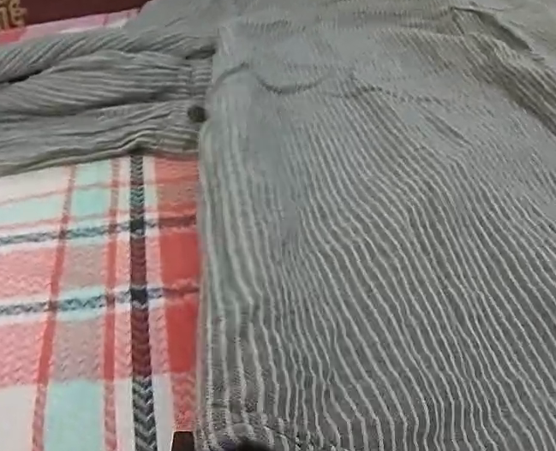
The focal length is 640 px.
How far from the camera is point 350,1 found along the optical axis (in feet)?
1.66

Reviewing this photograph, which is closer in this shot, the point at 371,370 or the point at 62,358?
the point at 371,370

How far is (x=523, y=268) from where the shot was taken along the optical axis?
0.22 metres

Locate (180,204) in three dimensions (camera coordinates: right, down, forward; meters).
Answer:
(-0.044, -0.010, 0.290)

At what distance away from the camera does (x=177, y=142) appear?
12.86 inches

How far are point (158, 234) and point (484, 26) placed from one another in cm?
31.7

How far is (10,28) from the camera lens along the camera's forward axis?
58.1 cm

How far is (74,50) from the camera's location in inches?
14.54

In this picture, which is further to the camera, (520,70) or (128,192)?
(520,70)

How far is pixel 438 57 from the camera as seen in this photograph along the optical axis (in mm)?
398

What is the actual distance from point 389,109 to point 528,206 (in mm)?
102

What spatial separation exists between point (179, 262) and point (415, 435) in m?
0.13

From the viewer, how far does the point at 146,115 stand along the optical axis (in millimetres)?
343

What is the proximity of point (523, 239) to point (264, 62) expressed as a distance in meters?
0.20

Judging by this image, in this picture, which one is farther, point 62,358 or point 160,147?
point 160,147

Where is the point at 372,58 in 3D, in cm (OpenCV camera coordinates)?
(6.2, -10.7, 39.9)

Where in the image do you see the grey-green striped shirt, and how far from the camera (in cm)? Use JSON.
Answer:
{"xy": [473, 228], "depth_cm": 23.8}

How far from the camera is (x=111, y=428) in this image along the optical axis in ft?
0.60
